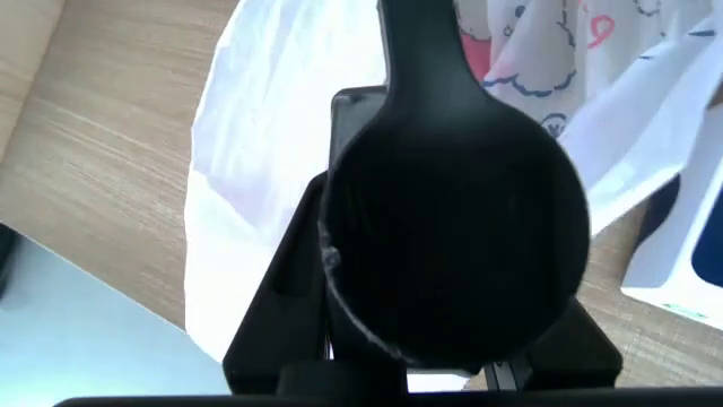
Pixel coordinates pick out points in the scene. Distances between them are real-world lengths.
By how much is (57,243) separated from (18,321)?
142.3 centimetres

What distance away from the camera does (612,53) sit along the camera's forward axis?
187mm

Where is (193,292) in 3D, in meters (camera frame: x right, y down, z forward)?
(-0.088, 0.048, 0.194)

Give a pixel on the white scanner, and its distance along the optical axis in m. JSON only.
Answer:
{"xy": [691, 243], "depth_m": 0.165}

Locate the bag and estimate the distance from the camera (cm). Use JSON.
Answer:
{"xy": [271, 170], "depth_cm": 22.2}

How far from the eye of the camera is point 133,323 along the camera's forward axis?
1.206m

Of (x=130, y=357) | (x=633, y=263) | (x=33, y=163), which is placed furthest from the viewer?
(x=130, y=357)

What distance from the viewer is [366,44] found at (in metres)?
0.217

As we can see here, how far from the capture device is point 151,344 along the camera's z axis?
1179mm

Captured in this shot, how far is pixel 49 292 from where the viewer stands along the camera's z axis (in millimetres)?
1316

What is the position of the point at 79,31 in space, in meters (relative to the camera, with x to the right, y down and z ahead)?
(-0.295, -0.179, 0.385)

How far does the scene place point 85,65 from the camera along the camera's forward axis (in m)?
0.374

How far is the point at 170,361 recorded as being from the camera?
3.777 ft

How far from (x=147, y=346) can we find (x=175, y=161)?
1.123 meters

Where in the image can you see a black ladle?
(452,260)

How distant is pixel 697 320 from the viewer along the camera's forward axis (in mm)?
195

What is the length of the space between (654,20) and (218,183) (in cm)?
22.7

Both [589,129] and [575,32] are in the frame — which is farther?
[575,32]

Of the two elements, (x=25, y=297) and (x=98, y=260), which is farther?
(x=25, y=297)

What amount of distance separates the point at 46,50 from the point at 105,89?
0.326 feet
